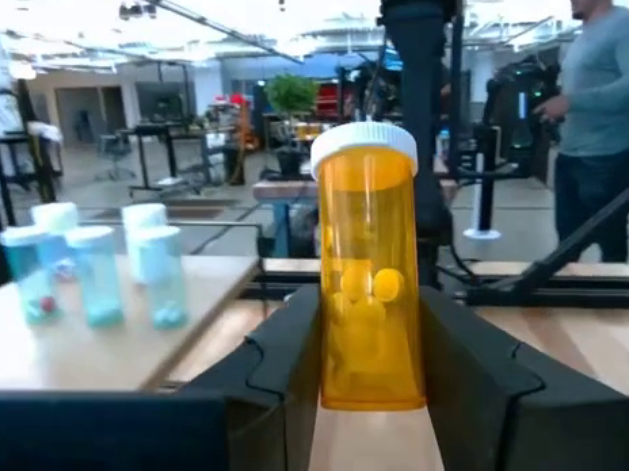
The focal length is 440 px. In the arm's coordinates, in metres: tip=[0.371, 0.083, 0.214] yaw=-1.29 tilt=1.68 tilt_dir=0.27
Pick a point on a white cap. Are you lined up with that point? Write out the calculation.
White cap: pixel (357, 134)
Spot straight below the gripper: (375, 307)
Gap right in the picture ≈ -0.004 m
Gap up in the picture ≈ 0.002 m
Picture right, in the arm's axes = (cos(yaw), sin(yaw)) = (cos(-1.29), sin(-1.29)) = (0.277, -0.961)
Picture up, in the arm's axes = (-sin(yaw), cos(yaw)) = (0.961, 0.277)
Move = gap right * picture right + gap up * picture up = -0.004 * (0.277, -0.961) + 0.002 * (0.961, 0.277) = (0.001, 0.004) m
New position = tip + move = (0.371, 0.083) + (0.001, 0.004) = (0.372, 0.087) m
Length of the move = sqrt(0.001^2 + 0.004^2) = 0.004 m
Lined up (within 0.02 m)? 0.004 < 0.02, so yes
